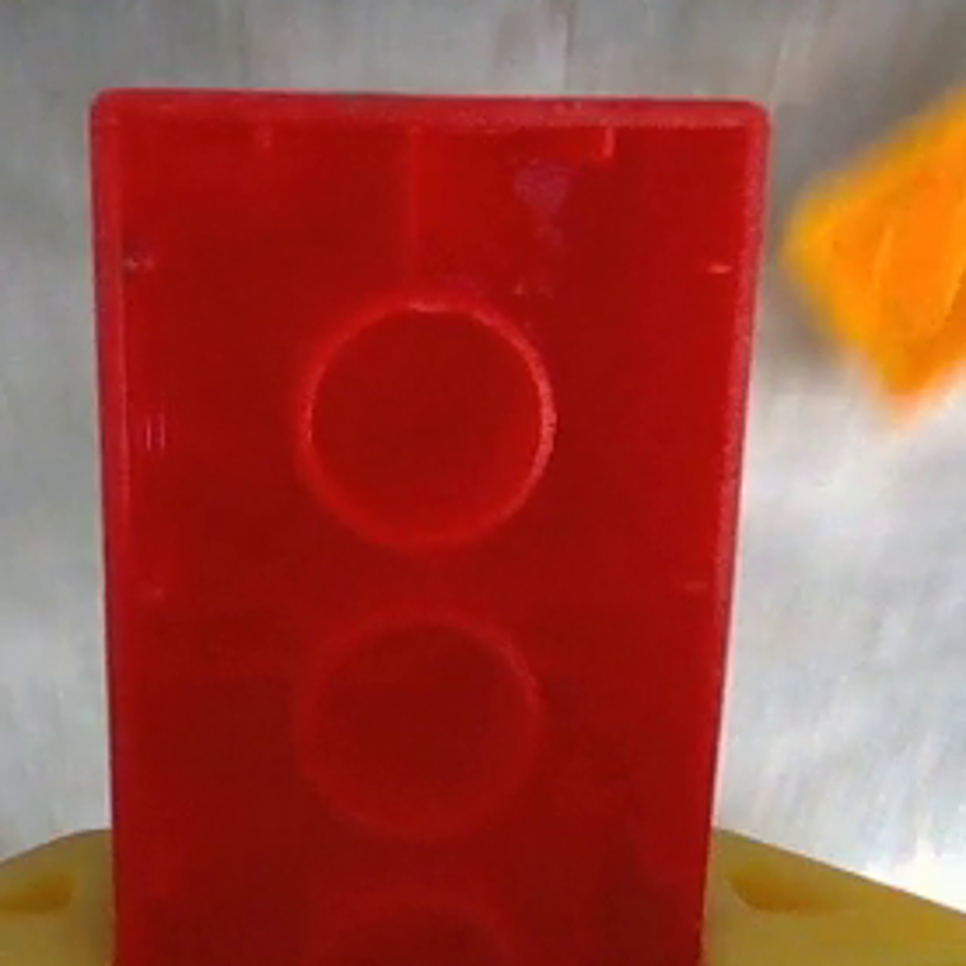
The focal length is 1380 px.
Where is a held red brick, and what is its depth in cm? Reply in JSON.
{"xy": [428, 677], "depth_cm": 6.9}
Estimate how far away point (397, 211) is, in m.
0.07
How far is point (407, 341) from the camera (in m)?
0.07
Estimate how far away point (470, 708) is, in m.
0.07
